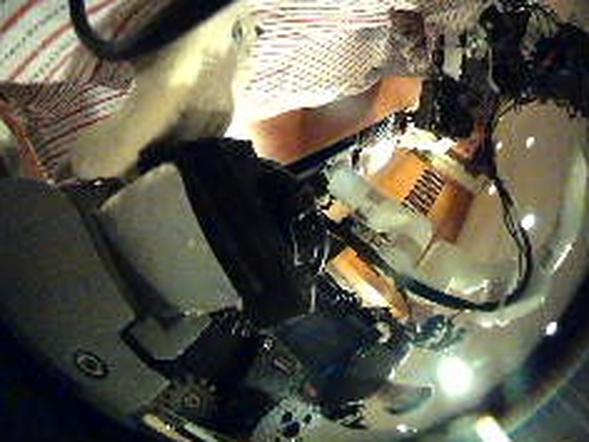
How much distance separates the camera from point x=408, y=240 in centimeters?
44.5 centimeters
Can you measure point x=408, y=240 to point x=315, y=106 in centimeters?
39.7 centimeters
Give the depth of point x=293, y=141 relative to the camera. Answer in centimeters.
23.6 centimeters
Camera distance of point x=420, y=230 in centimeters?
44.1 centimeters
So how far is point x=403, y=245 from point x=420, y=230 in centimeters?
5.6 centimeters
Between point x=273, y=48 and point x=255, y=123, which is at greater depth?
Point x=255, y=123
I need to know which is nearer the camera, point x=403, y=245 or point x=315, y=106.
Point x=315, y=106
